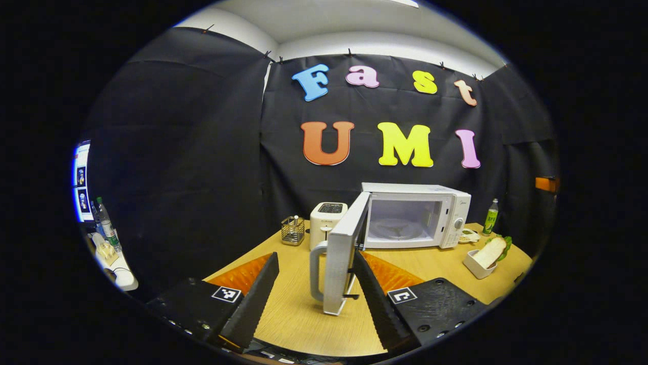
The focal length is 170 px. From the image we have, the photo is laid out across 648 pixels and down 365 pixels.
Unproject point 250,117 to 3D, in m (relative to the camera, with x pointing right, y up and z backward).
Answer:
(-0.421, 0.429, -0.807)

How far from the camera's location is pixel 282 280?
0.339m

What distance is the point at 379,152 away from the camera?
2.796ft

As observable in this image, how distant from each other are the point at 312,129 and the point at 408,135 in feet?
1.830

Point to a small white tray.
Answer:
(474, 266)

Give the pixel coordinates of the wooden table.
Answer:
[298,310]

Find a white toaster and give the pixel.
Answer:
(326,215)

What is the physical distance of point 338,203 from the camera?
0.629 meters

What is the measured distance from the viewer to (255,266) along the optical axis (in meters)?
0.102

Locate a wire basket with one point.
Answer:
(293, 230)

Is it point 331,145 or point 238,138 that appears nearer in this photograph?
point 238,138

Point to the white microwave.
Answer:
[415,215]

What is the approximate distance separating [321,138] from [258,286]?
35.24 inches

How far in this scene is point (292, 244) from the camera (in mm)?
534

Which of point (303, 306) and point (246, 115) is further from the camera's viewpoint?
point (246, 115)

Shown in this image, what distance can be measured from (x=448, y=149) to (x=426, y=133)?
0.173 meters

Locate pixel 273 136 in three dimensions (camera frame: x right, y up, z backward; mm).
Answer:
(-305, 317, -914)

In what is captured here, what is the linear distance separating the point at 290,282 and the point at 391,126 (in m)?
0.948

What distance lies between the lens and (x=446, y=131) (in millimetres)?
746

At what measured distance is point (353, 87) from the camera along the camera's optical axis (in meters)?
0.845

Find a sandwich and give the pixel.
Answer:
(491, 250)

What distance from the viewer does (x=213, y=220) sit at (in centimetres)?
64.0

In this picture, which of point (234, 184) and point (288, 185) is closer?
point (234, 184)
